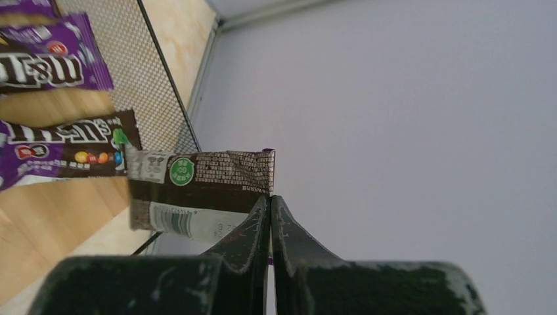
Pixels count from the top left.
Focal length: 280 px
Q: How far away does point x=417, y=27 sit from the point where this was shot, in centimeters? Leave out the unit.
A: 49.8
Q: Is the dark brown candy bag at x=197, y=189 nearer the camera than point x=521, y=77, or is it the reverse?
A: dark brown candy bag at x=197, y=189
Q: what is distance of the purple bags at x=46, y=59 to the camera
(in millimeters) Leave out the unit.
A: 196
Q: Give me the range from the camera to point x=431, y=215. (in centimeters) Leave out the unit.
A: 37.6
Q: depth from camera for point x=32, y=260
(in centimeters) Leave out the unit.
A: 21.2
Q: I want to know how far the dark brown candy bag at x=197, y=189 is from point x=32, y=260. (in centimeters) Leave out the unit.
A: 16.0
